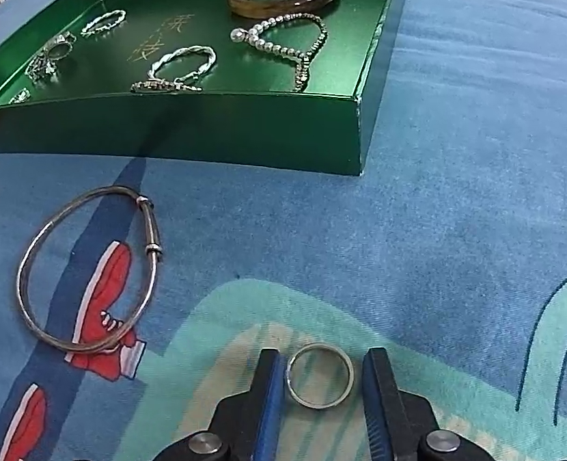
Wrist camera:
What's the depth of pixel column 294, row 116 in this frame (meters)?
0.140 meters
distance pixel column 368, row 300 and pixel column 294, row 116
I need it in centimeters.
6.6 centimeters
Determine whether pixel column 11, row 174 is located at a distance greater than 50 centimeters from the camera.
No
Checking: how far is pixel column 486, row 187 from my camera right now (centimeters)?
14.1 centimeters
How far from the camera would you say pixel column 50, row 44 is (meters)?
0.258 meters
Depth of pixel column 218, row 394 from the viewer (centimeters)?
11.6 centimeters
